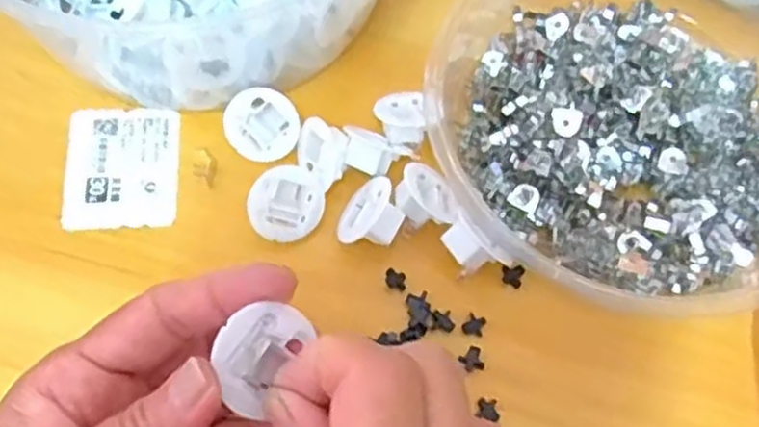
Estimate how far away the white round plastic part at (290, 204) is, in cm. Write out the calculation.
Edges: (246, 203), (324, 203)
Real size ≈ 3.4 cm
Apparent size = 324 − 246 = 78 px
Focal length ≈ 760 px
Distance = focal length × real size ÷ apparent size = 760 × 3.4 ÷ 78 = 33.1 cm
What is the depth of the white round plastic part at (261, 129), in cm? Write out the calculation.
Edges: (222, 124), (300, 124)
Real size ≈ 3.5 cm
Apparent size = 300 − 222 = 78 px
Distance = focal length × real size ÷ apparent size = 760 × 3.5 ÷ 78 = 34.1 cm
